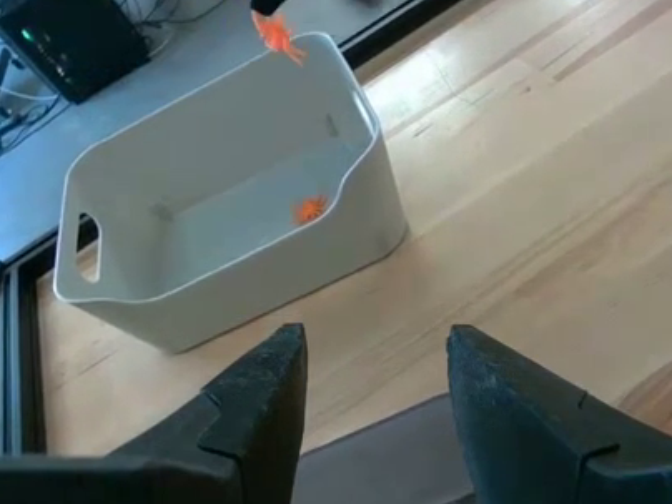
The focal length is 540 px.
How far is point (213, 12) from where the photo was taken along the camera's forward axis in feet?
9.273

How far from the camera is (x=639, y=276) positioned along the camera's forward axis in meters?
0.257

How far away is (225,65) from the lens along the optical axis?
2.435m

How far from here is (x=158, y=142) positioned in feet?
1.178

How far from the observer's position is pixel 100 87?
2.786 metres

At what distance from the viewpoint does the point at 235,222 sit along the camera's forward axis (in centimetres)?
38.3

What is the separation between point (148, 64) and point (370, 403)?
285.5 cm

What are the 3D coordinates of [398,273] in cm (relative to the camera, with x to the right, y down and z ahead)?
(3.6, 1.2, 31.0)

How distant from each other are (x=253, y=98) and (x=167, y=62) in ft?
8.483

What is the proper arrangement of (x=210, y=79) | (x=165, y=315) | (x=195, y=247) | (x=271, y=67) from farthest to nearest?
1. (x=210, y=79)
2. (x=195, y=247)
3. (x=271, y=67)
4. (x=165, y=315)

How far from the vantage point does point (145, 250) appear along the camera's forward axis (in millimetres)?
390

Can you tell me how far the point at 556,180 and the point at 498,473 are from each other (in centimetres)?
25.8

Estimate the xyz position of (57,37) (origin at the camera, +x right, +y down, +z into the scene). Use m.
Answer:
(-1.346, -1.036, 2.586)

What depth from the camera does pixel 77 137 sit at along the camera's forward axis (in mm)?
2536

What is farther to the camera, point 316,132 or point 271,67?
point 316,132

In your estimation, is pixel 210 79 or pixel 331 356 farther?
pixel 210 79

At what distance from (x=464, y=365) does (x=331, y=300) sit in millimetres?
224

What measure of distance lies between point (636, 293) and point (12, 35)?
3002mm

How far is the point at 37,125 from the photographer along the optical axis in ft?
9.097

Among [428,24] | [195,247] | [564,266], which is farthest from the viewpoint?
[428,24]

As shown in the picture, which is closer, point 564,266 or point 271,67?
point 564,266

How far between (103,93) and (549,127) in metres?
2.803

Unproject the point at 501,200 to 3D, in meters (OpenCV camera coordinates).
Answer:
(0.096, -0.030, 0.313)
